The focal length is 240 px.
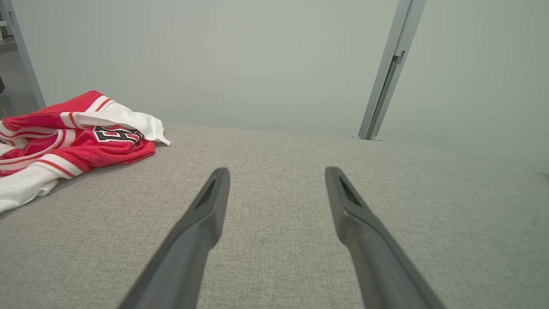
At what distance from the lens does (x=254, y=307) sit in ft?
0.577

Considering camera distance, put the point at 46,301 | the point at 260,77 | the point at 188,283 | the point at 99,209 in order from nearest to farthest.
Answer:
the point at 188,283 < the point at 46,301 < the point at 99,209 < the point at 260,77

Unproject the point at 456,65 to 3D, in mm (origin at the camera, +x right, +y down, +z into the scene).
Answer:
(515, -253, 654)

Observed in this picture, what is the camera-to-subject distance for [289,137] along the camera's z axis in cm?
43.5

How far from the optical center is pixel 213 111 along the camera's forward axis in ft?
2.409

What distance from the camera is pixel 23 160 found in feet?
0.882

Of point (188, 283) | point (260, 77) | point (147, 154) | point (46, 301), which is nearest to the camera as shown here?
point (188, 283)

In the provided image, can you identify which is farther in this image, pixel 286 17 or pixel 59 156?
pixel 286 17

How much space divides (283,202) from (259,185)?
3.9 cm

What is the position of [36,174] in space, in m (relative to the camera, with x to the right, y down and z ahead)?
(-0.249, 0.020, 0.251)

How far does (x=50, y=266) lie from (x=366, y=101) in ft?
2.417

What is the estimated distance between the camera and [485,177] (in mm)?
364

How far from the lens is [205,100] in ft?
2.352

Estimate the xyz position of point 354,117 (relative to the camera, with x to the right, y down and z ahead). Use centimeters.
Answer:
(24.8, -11.5, 74.0)

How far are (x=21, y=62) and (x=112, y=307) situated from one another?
0.887 m

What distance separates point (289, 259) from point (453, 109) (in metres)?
0.780

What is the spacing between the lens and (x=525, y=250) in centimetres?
23.3

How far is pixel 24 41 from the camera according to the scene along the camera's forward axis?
2.074 ft

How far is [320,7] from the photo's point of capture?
0.593m

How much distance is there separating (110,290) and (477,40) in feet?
2.965

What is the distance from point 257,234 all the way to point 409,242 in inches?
5.93

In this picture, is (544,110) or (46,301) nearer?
(46,301)

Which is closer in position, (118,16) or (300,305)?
(300,305)
